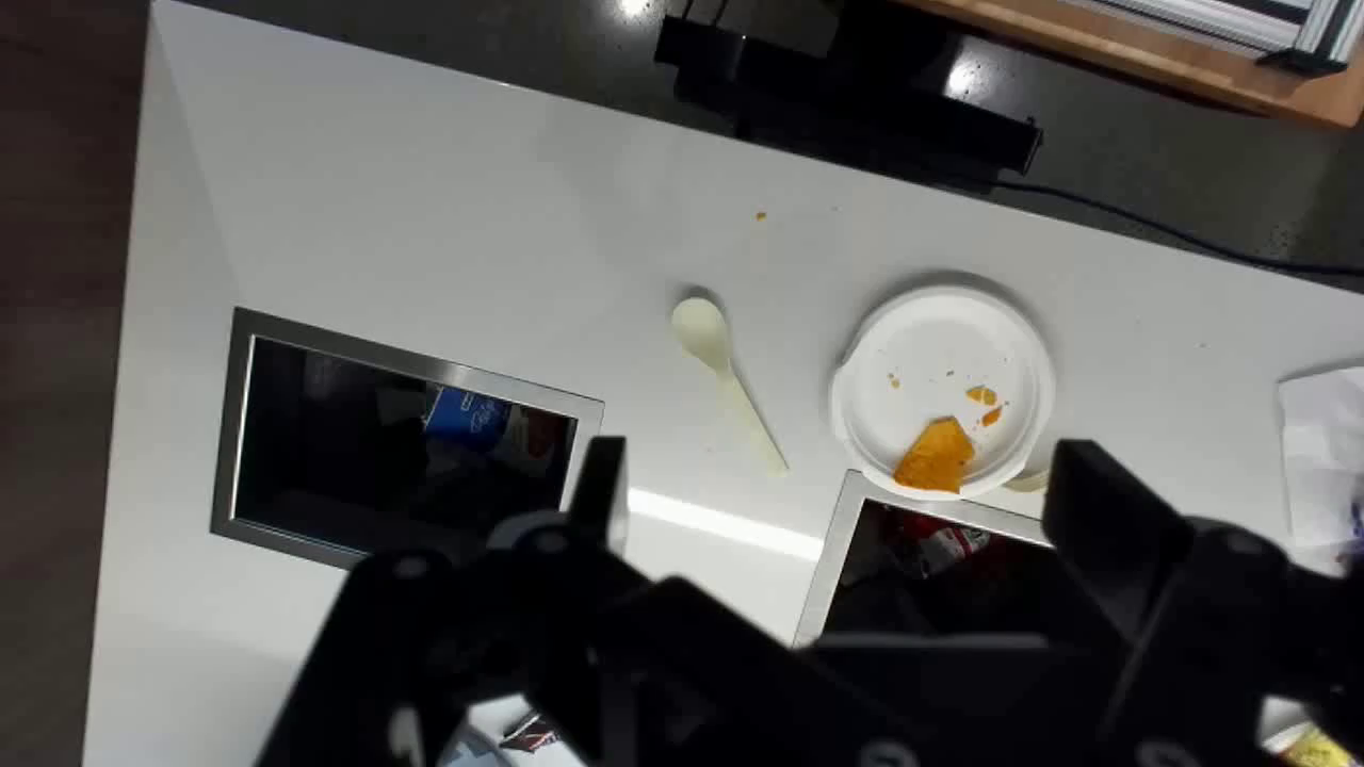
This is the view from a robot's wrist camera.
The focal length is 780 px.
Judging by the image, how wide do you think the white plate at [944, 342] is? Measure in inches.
6
